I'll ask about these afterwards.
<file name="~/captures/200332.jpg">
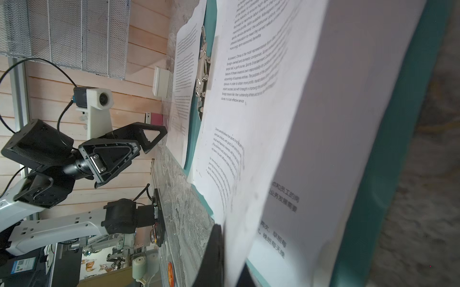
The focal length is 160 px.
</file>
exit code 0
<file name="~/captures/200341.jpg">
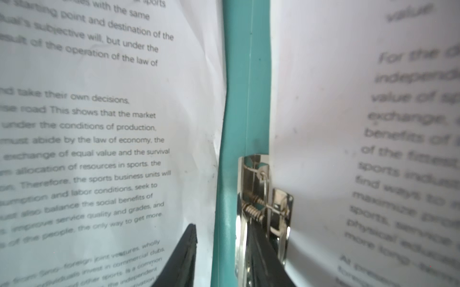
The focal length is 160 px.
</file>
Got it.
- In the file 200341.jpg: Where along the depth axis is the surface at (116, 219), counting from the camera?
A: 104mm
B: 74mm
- A
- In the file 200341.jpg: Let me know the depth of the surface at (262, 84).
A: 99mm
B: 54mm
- A
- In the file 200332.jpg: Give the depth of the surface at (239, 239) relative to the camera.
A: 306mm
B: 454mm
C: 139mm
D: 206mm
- C
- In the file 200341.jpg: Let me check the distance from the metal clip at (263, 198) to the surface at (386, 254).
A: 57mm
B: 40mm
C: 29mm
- A
